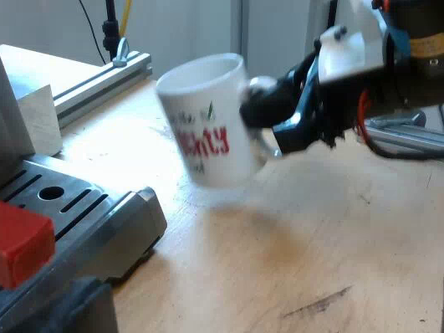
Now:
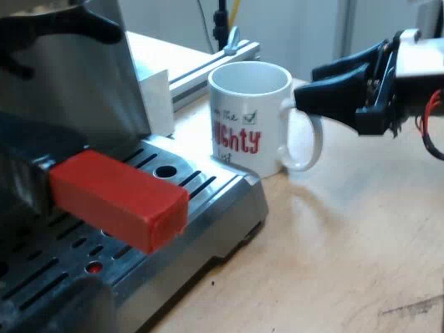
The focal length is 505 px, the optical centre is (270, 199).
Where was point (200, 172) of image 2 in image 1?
[89, 191]
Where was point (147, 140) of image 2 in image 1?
[30, 161]
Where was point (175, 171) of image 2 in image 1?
[62, 192]
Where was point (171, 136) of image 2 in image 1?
[60, 154]
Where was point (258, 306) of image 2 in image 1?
[160, 324]
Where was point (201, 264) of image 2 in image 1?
hidden
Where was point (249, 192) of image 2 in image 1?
[144, 208]
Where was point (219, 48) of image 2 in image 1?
[110, 59]
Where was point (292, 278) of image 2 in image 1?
[194, 291]
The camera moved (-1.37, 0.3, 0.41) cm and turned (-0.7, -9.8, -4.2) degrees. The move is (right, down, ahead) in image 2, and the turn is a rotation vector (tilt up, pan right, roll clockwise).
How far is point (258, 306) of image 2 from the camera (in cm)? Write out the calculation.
In image 1: (160, 324)
Lens distortion: small
Corrected for the turn = (160, 324) rotated by (0.7, 9.8, 4.2) degrees = (240, 310)
Parallax in x = 240 - 258 = -18 px
Pixels from centre = 240 - 270 = -30 px
Depth = (focal length * move right - pixels from centre * move ahead) / parallax = (505 * (-1.37) - (-30) * 0.41) / (-18) = (-691.85 - (-12.3)) / (-18) = -679.55 / (-18) = 37.8 cm
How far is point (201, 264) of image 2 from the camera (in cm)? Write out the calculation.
In image 1: hidden, so can't triangulate
Estimated depth: about 38.2 cm
